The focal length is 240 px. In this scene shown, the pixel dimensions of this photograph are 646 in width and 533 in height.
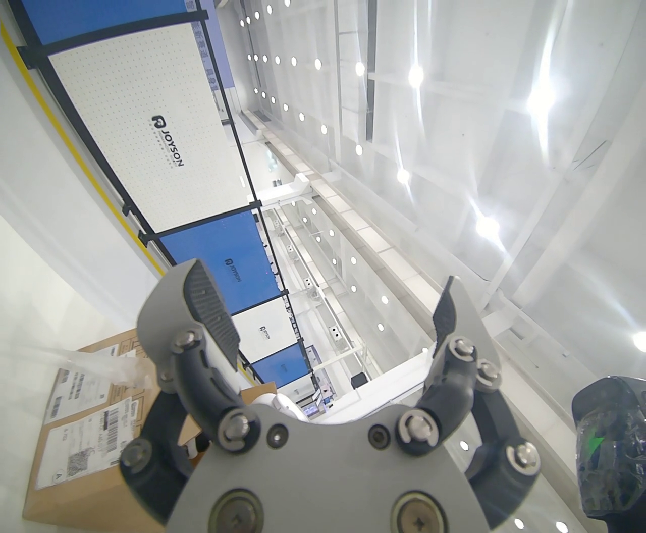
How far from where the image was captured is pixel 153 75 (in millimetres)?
1598

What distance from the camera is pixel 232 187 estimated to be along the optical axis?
2336 mm

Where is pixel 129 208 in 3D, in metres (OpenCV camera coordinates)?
(-1.785, -0.514, 2.065)

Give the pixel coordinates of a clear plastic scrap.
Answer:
[102,364]

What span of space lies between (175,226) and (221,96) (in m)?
1.26

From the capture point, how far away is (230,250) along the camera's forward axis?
2.76m

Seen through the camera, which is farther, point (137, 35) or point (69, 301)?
point (137, 35)

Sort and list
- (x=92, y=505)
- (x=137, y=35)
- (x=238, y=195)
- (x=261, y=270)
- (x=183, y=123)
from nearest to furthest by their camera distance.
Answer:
1. (x=92, y=505)
2. (x=137, y=35)
3. (x=183, y=123)
4. (x=238, y=195)
5. (x=261, y=270)

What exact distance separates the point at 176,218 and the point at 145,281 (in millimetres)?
657

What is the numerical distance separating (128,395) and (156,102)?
2218 millimetres

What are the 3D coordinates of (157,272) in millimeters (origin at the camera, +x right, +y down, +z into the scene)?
(-1712, 63, 2339)

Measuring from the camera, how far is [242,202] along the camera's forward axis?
247.9cm

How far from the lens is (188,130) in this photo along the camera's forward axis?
1.90 metres

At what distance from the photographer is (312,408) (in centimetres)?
684.3

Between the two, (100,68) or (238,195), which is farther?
(238,195)

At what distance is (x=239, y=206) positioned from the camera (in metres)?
2.49

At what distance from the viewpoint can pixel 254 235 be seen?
277.8 cm

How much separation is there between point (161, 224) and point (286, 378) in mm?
4229
